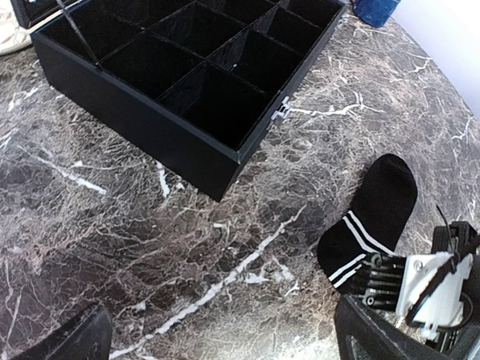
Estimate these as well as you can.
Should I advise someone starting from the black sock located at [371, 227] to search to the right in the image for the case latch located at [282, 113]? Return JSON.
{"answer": "no"}
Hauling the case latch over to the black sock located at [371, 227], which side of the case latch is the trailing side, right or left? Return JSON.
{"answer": "left"}
